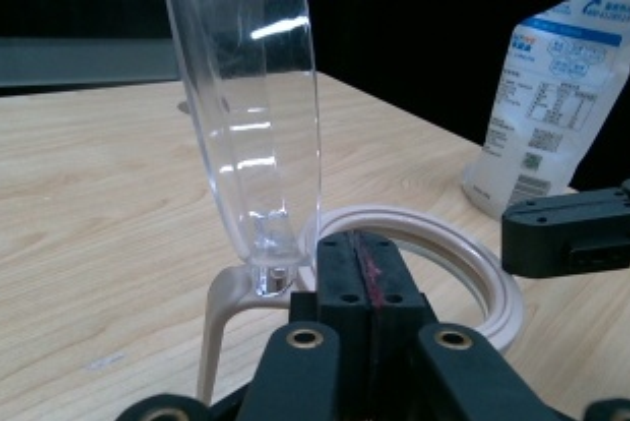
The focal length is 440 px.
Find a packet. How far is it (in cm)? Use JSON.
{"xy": [574, 43], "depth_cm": 30.6}
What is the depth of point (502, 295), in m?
0.148
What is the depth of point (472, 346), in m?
0.070
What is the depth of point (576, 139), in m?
0.326
